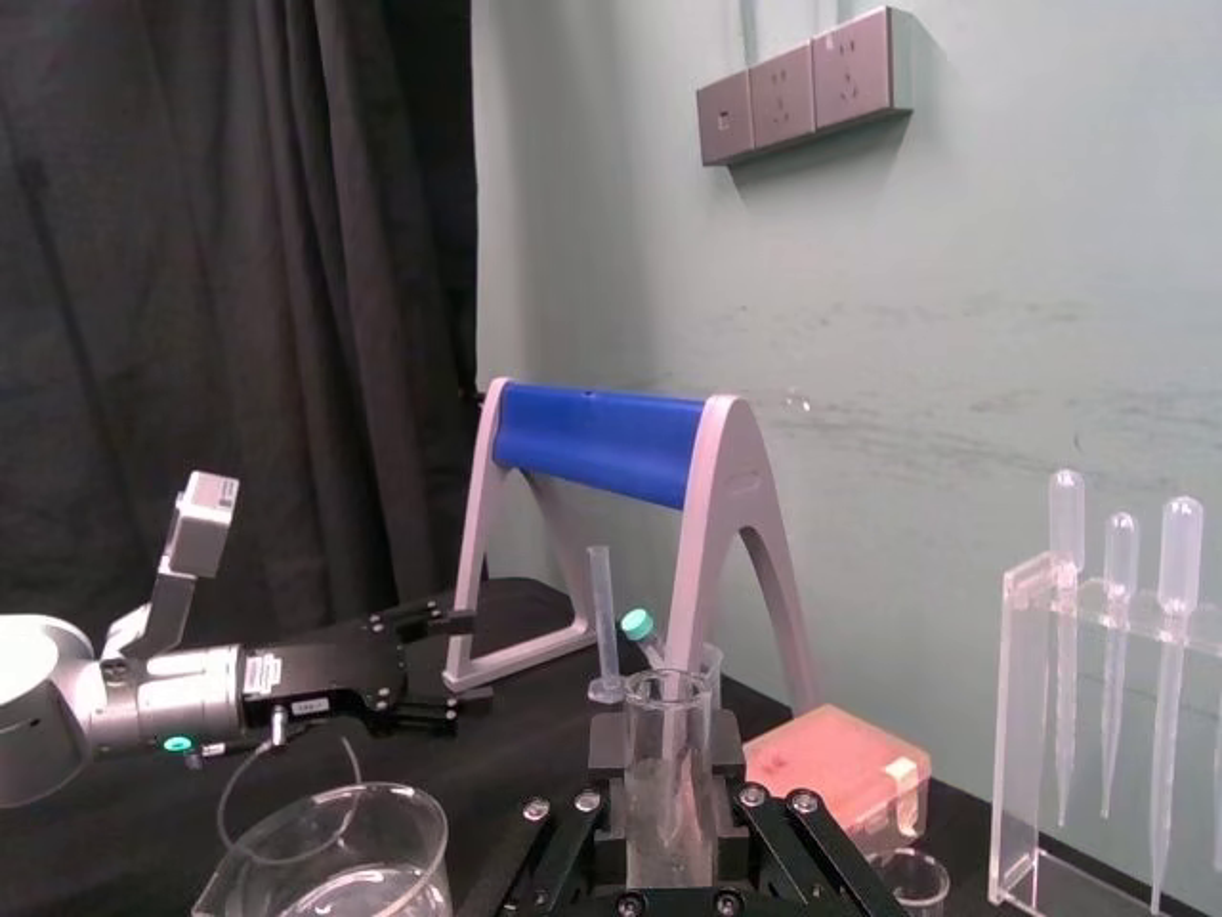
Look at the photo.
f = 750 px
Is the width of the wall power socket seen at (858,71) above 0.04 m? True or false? True.
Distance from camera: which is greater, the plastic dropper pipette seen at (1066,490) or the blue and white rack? The blue and white rack.
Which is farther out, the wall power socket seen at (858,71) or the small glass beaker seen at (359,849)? The wall power socket.
